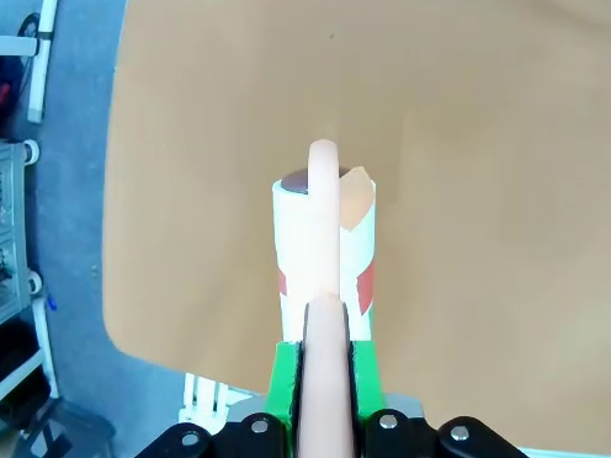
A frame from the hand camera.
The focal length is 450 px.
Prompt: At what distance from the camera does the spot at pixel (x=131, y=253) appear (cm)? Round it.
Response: 41 centimeters.

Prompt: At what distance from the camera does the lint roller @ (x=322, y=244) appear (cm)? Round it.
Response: 17 centimeters.

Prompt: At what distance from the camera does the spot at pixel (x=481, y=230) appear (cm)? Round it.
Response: 35 centimeters.

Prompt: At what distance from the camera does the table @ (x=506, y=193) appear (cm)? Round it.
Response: 34 centimeters.

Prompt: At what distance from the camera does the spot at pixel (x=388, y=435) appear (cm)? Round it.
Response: 9 centimeters.

